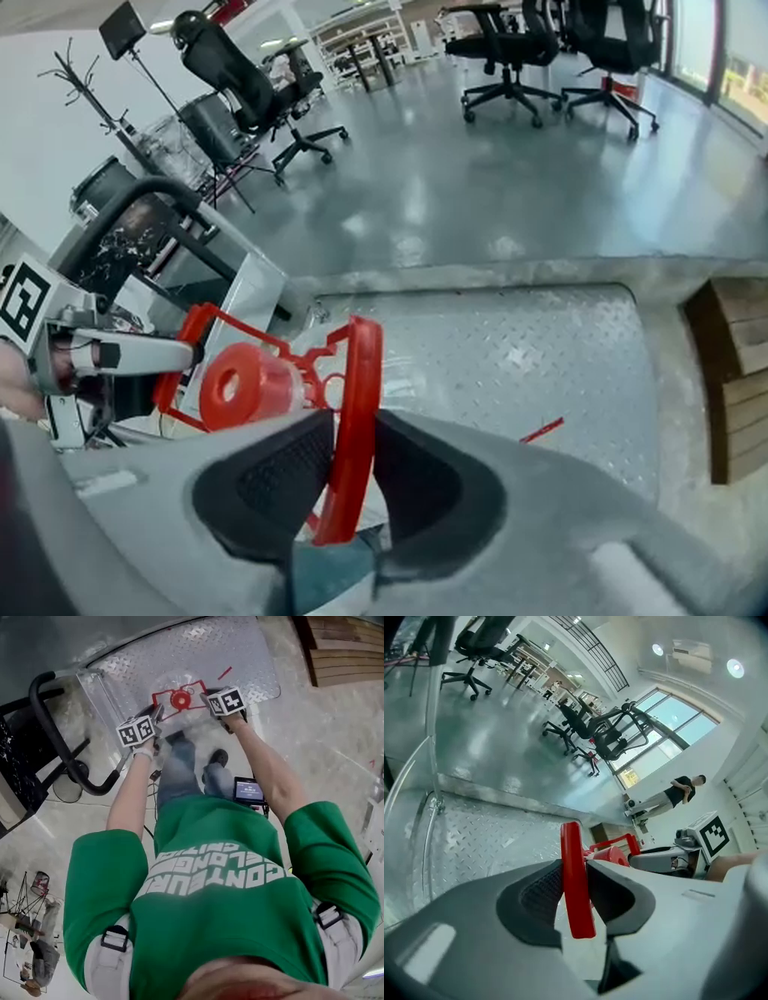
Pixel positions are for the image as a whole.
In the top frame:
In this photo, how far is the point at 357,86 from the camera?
292.0 cm

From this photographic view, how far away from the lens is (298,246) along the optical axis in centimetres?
87.3

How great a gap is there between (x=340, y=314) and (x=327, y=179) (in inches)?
32.80

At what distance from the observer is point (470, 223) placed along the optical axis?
688mm

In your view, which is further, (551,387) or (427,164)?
(427,164)

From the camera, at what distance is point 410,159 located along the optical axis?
0.99 metres

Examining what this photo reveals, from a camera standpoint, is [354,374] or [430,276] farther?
[430,276]

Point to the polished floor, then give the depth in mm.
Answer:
[473, 196], 745 mm

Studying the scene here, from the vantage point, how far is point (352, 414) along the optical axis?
10.1 centimetres

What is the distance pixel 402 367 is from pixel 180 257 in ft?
5.93

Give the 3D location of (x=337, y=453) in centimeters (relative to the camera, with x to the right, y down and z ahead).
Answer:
(-2.0, 6.9, 9.5)

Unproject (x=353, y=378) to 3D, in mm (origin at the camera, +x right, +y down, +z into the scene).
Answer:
(-14, 34, 106)

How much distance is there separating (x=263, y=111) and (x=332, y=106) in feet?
7.54

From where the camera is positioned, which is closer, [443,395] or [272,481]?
[272,481]

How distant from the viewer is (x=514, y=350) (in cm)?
55.4

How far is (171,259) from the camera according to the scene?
135.8 cm

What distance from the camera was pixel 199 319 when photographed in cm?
17.7

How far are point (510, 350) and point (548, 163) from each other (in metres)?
0.79

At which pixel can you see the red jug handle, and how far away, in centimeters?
(353, 421), 10.0 centimeters
